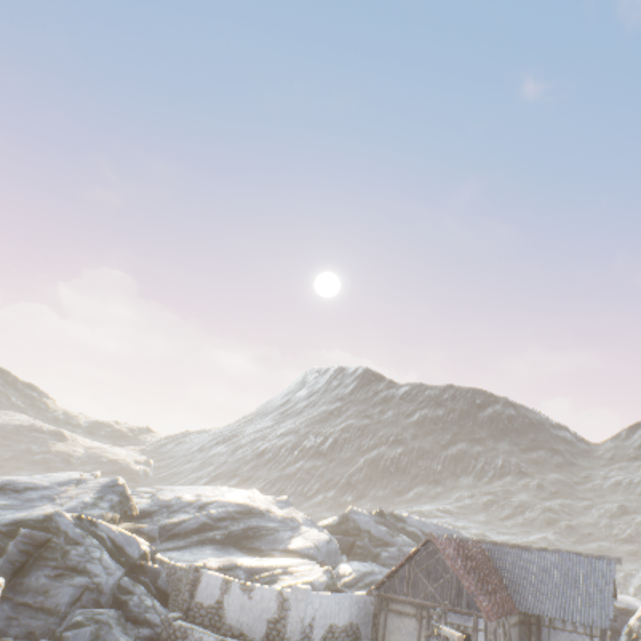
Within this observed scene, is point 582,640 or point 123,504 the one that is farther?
point 123,504

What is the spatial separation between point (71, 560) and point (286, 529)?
17.1 metres

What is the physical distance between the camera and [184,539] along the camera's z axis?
1356 inches

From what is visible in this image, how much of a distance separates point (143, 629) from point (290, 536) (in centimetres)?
1492

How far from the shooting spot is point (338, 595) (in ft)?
78.4

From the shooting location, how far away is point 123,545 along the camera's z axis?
89.6 ft

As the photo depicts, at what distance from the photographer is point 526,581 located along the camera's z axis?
26.6 meters

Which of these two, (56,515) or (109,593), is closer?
(109,593)

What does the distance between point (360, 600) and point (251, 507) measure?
15.9 meters

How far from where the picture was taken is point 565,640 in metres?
24.4

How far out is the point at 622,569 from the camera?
63.1m

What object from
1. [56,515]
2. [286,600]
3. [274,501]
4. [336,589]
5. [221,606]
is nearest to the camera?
[286,600]

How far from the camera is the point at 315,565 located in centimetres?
3384

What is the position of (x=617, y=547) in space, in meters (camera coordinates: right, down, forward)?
(44.62, 34.31, 71.48)

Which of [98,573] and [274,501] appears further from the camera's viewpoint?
[274,501]

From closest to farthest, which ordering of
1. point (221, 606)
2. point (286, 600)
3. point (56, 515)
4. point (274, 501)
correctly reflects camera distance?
point (286, 600)
point (221, 606)
point (56, 515)
point (274, 501)

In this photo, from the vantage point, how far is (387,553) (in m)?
40.7

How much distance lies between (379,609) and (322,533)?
14.8 metres

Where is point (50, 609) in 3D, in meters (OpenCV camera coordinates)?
(-11.00, 12.26, 23.71)

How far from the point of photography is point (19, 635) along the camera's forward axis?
75.6 feet

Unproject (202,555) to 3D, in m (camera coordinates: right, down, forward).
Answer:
(-6.69, 14.27, 32.46)

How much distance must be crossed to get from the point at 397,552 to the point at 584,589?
18.3 m

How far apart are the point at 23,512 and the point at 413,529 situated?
28842 mm
